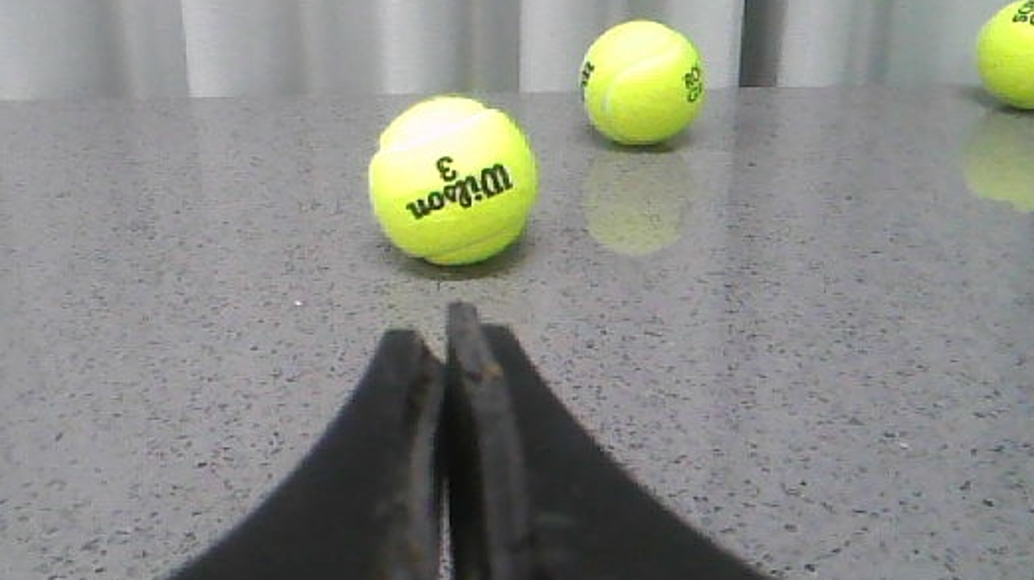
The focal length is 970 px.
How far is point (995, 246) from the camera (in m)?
0.40
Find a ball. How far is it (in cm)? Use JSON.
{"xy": [454, 165], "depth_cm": 35.9}
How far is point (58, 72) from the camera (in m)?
0.66
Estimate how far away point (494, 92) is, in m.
0.66
